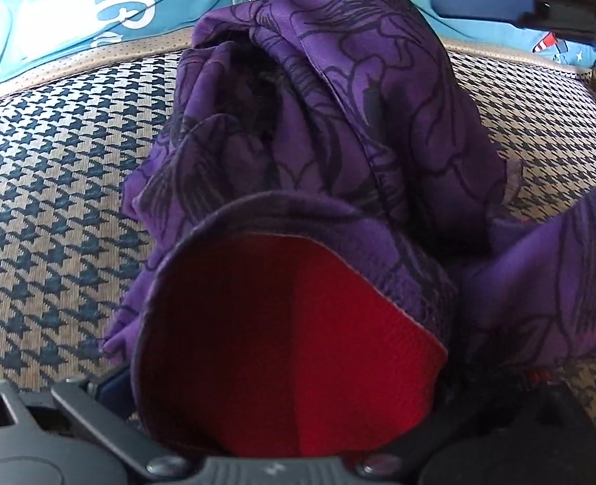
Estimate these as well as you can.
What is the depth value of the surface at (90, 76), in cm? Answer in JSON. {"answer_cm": 30.8}
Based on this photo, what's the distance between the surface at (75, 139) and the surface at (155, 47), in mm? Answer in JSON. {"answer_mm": 167}
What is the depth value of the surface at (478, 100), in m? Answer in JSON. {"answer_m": 0.352}
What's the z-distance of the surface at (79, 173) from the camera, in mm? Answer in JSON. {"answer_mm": 226}
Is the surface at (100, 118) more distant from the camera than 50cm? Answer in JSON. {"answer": false}
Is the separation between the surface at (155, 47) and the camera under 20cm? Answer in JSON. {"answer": false}
